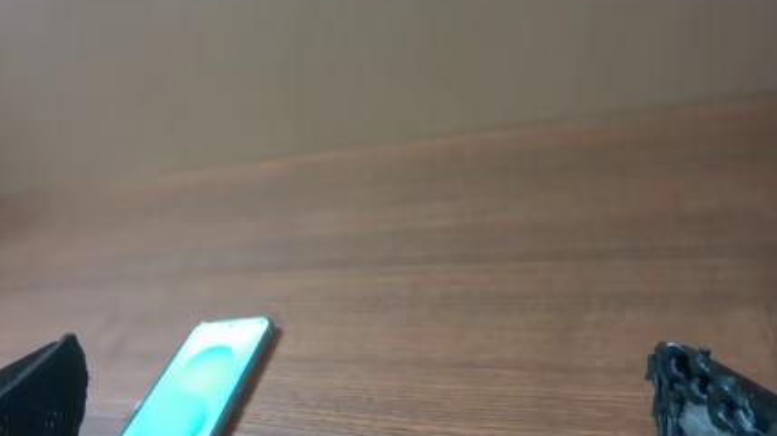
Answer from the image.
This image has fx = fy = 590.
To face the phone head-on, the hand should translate 12.1 centimetres left and 22.6 centimetres down.
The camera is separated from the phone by 35.2 centimetres.
